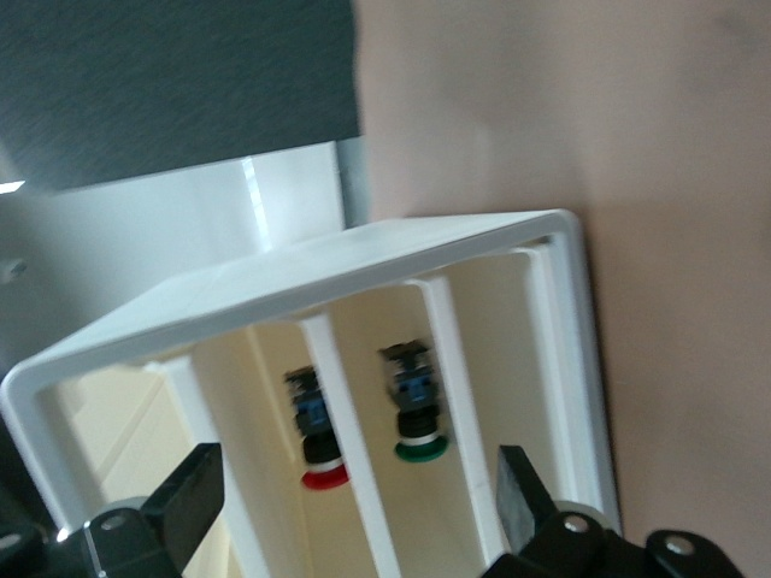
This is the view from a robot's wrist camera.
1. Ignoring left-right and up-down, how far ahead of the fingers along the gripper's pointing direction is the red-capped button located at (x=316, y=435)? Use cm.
14.0 centimetres
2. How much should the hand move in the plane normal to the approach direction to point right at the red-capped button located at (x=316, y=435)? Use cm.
Left 3.8 centimetres; down 4.4 centimetres
